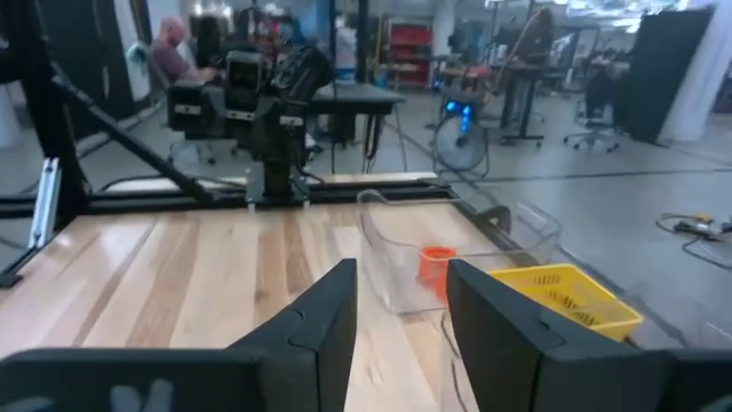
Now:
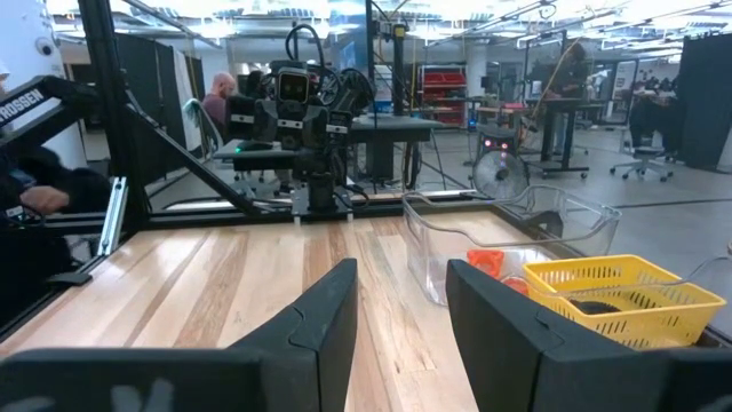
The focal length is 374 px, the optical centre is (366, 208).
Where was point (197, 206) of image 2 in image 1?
[141, 187]
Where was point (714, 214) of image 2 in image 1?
[648, 186]
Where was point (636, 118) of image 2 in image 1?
[591, 90]
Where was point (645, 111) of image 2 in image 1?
[600, 84]
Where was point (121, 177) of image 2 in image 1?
[53, 159]
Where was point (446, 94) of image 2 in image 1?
[412, 51]
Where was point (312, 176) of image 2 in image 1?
[267, 161]
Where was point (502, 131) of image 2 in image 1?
[465, 95]
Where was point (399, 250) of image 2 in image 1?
[354, 244]
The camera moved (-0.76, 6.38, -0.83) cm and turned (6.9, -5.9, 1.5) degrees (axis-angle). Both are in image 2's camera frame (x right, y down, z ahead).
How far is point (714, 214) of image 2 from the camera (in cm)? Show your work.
Same point in image 1: (648, 186)
Lens distortion: small
Corrected for the turn = (648, 186) rotated by (-6.9, 5.9, -1.5) degrees = (713, 223)
Shift in y = 223 − 214 = 9 px, too small to triangulate
Depth by eye ≈ 317.4 cm
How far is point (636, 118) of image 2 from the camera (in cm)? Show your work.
Same point in image 1: (591, 90)
Lens distortion: small
Corrected for the turn = (591, 90) rotated by (-6.9, 5.9, -1.5) degrees = (636, 125)
Shift in y = 125 − 118 = 7 px, too small to triangulate
Depth by eye ≈ 426.2 cm
